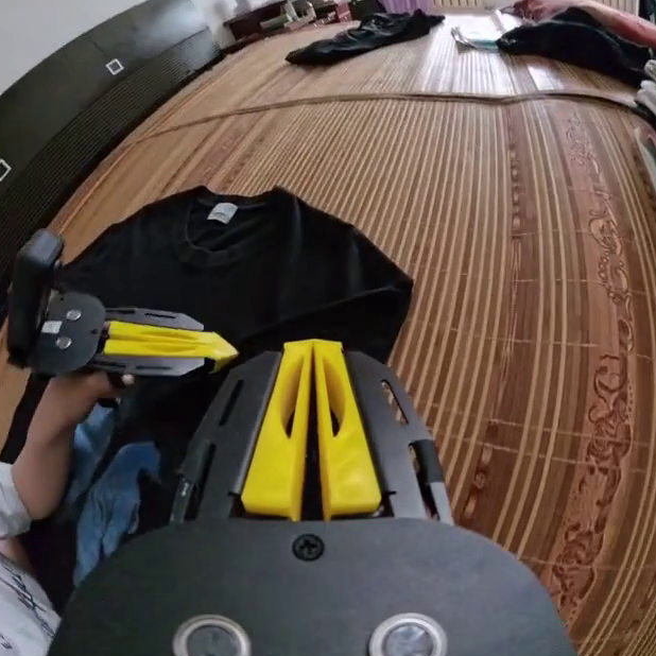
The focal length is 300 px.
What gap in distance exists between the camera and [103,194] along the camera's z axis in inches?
32.01

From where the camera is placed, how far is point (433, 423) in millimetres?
282

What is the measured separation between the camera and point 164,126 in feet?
3.09

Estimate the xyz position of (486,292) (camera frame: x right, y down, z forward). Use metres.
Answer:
(0.187, -0.040, 0.322)

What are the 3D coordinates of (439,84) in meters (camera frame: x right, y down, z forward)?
(0.279, -0.575, 0.540)

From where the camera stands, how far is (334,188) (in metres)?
0.47

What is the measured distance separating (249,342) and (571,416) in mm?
372

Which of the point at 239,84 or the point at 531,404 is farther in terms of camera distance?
the point at 239,84

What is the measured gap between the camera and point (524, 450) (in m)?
0.23

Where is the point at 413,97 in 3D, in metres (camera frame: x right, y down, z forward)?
(0.202, -0.517, 0.537)

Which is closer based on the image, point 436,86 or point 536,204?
point 536,204

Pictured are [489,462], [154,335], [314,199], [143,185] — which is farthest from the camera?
[143,185]

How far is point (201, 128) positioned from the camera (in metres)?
0.77

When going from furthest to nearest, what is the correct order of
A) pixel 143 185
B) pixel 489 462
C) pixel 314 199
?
pixel 143 185 → pixel 314 199 → pixel 489 462

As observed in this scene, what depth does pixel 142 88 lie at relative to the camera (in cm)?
122.6

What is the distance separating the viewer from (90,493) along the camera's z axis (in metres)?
0.34

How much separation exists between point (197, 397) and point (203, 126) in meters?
0.87

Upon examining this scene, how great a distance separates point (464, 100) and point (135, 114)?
72.06 inches

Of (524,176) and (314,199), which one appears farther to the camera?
(314,199)

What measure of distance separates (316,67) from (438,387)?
1.09 metres

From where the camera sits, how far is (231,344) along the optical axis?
38.2 centimetres

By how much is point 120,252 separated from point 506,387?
2.529 ft

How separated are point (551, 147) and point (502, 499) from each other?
50.5 centimetres
